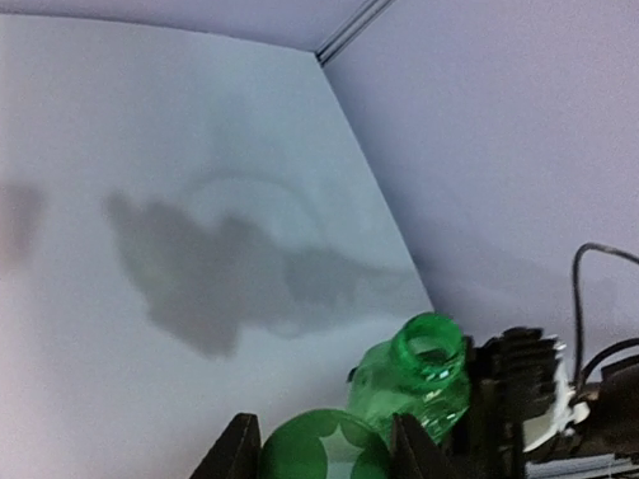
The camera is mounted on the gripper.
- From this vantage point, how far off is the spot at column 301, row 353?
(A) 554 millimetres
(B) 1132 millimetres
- A
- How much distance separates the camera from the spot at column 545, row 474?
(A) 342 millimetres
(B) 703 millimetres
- B
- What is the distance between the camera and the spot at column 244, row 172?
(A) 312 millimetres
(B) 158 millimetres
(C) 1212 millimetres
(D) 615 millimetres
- D
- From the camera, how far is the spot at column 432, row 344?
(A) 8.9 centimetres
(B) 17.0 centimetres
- B
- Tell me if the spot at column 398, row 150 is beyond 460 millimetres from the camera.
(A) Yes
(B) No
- A
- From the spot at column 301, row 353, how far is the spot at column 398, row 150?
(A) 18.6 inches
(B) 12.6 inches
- A
